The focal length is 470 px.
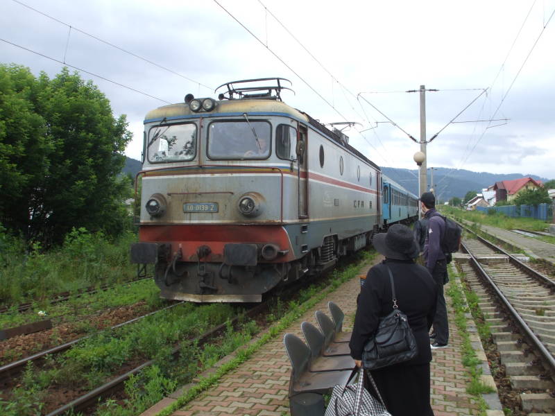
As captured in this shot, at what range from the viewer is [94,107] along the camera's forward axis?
1633 cm

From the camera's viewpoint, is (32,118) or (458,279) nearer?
(458,279)

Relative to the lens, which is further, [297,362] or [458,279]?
[458,279]

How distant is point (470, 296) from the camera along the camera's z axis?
9648mm

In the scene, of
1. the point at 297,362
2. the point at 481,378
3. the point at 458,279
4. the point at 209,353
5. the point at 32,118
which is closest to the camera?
the point at 297,362

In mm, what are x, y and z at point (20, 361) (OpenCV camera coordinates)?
(-3016, 1803, 5539)

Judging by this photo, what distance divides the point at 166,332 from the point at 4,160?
8535 millimetres

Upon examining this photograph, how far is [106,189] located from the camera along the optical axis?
17125mm

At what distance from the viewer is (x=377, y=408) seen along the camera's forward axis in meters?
2.90

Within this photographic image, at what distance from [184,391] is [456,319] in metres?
4.58

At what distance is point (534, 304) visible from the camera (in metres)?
9.17

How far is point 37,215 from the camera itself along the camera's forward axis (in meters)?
15.9

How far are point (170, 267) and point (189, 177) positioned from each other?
152 cm

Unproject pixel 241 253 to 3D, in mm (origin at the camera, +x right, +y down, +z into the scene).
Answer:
(-550, 699, 7266)

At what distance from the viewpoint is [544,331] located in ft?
23.9

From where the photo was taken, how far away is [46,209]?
15719 mm

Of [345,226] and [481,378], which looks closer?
[481,378]

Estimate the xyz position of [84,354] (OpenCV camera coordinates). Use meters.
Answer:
(-2.29, 1.74, 5.61)

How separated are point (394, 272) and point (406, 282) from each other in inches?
3.8

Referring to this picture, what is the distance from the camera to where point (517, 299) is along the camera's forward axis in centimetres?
970

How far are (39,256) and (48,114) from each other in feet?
19.1

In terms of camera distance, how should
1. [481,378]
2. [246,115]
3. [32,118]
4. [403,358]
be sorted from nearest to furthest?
[403,358]
[481,378]
[246,115]
[32,118]

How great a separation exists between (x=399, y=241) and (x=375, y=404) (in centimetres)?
103
